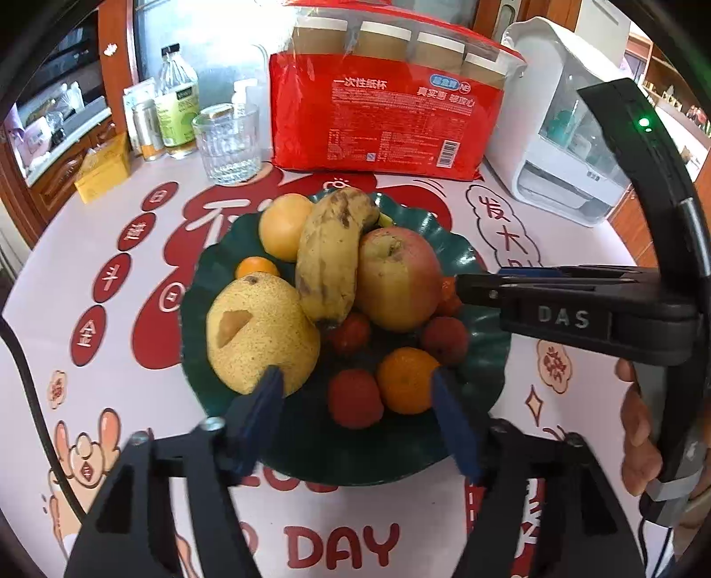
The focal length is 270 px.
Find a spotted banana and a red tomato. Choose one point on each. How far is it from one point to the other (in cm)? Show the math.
Spotted banana: pixel (331, 258), depth ≈ 13.1 cm
Red tomato: pixel (356, 397), depth ≈ 13.7 cm
Difference across the image ≈ 7.2 cm
Depth difference = 13.7 − 13.1 = 0.6 cm
Distance = √(difference across the image² + depth difference²) = √(7.2² + 0.6²) = 7.2 cm
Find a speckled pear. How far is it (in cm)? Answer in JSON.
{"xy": [262, 338], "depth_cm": 12.3}
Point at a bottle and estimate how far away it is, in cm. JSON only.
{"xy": [178, 107], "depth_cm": 25.8}
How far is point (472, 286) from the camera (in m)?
0.146
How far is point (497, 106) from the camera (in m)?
0.239
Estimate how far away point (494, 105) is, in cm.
23.5
